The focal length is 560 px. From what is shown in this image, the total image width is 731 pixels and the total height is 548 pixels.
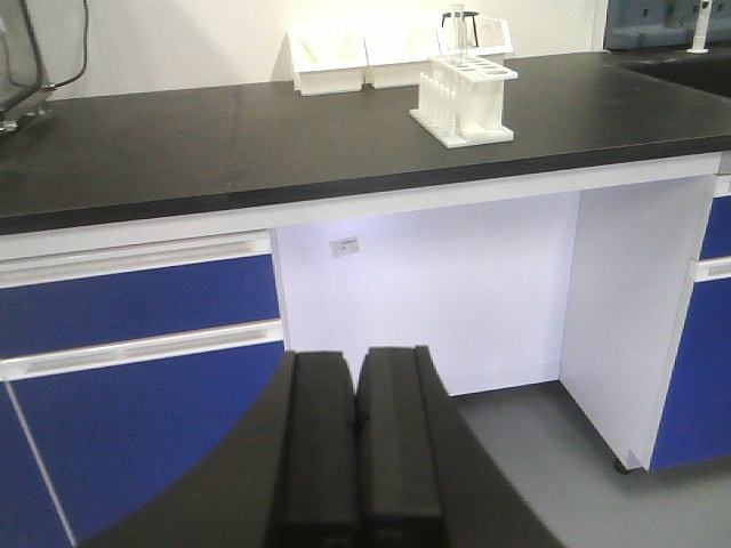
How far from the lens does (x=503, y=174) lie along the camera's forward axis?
77.2 cm

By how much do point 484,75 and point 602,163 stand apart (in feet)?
0.671

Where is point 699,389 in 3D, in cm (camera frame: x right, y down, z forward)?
(63.6, 26.1, 103.2)

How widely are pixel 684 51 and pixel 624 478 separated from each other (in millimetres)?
1003

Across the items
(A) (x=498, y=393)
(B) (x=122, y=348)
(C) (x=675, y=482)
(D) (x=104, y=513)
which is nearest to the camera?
(B) (x=122, y=348)

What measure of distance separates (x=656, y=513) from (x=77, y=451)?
1.077 metres

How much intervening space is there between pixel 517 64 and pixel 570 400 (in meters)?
0.838

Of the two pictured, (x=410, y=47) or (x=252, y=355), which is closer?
(x=252, y=355)

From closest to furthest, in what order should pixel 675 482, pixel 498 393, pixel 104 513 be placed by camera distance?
pixel 104 513 < pixel 675 482 < pixel 498 393

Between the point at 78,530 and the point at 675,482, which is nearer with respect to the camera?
the point at 78,530

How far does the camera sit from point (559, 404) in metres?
1.397

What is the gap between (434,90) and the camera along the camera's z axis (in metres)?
0.910

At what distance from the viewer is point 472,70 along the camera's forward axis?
835 mm

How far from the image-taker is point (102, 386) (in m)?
0.834

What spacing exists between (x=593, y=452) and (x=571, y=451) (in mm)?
46

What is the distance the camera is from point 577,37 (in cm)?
146.3

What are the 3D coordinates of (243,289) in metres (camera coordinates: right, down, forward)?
(-0.156, 0.060, 0.806)

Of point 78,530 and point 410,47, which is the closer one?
point 78,530

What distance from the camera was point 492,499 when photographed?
72mm

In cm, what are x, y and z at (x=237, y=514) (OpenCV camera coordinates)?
(-1.3, 3.1, 6.6)

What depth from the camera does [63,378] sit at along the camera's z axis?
32.26 inches

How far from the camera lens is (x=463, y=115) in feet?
2.768

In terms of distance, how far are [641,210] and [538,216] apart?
0.811 feet
